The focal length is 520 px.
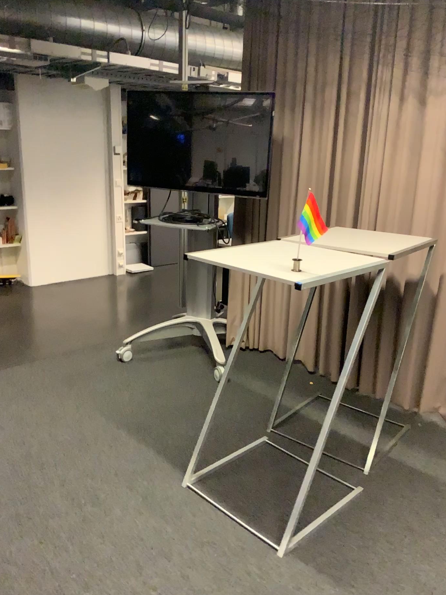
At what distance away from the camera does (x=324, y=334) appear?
11.1 ft

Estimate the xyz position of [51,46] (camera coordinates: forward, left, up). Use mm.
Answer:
(3799, 1267, 1851)

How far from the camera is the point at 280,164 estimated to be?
3.69m

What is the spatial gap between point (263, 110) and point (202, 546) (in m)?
2.52

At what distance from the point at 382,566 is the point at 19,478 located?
5.31 feet

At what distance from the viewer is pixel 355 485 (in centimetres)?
246

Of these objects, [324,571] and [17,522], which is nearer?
[324,571]

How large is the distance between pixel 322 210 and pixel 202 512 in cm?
205

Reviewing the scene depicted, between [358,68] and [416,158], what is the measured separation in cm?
66

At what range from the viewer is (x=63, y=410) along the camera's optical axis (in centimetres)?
304

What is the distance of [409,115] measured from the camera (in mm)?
2855

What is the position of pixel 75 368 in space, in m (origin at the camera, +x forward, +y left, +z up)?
(3.61, 1.02, -0.50)

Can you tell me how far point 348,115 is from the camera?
3130mm

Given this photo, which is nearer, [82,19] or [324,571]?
[324,571]

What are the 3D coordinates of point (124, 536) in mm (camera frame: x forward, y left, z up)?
(2089, 395, -960)

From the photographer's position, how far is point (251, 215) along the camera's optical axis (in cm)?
376

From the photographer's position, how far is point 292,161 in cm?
359

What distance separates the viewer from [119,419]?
2964 mm

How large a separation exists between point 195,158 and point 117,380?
1593 millimetres

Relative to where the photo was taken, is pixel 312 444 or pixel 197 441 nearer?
pixel 197 441

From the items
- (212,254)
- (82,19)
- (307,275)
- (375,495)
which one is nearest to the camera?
(307,275)

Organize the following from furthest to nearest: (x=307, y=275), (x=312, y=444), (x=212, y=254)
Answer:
1. (x=312, y=444)
2. (x=212, y=254)
3. (x=307, y=275)

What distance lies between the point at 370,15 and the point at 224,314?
2.21m
